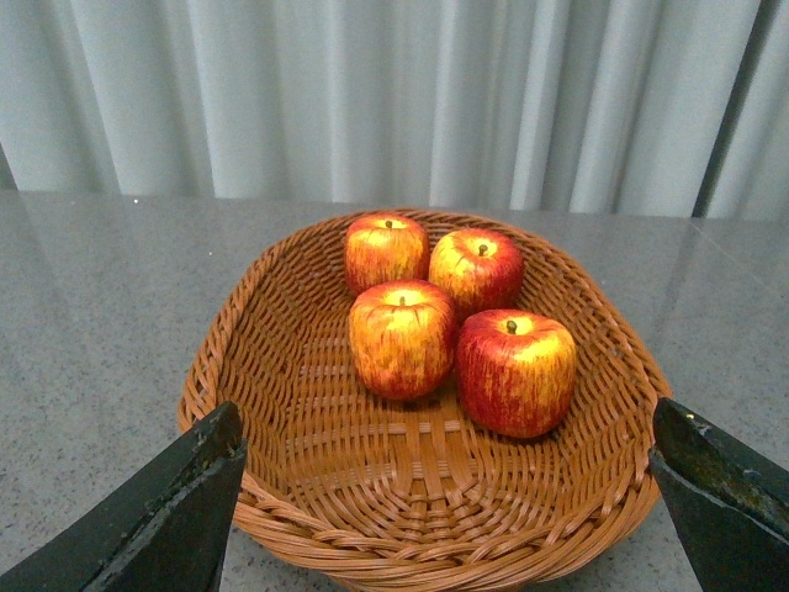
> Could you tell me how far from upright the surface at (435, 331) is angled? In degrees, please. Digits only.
34
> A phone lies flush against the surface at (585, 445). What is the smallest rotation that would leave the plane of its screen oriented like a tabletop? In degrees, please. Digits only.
58
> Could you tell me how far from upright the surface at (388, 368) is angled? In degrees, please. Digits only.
5
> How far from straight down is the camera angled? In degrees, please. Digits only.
61
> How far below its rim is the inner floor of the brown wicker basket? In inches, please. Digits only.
2.1
